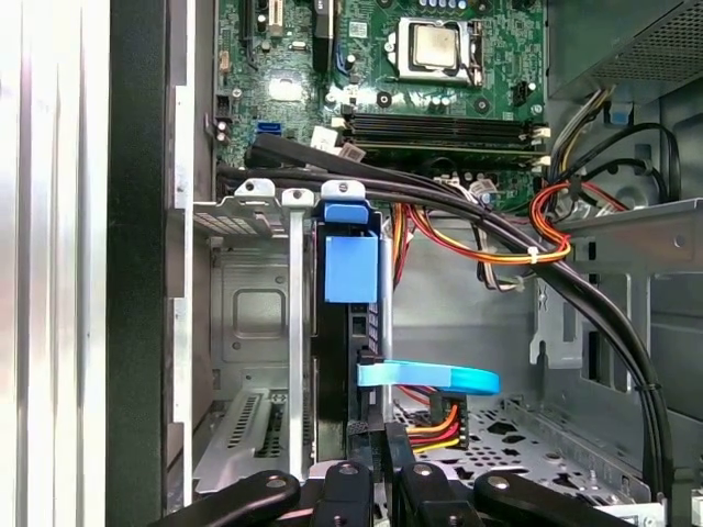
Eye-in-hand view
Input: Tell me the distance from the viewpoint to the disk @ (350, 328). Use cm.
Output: 17.6
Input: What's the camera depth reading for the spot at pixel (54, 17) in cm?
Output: 30.9
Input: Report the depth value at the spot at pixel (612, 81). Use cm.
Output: 31.2
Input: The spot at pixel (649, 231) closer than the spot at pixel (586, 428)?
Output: Yes.
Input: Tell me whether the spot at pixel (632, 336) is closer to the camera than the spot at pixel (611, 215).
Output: Yes.
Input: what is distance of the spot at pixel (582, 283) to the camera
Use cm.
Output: 23.5
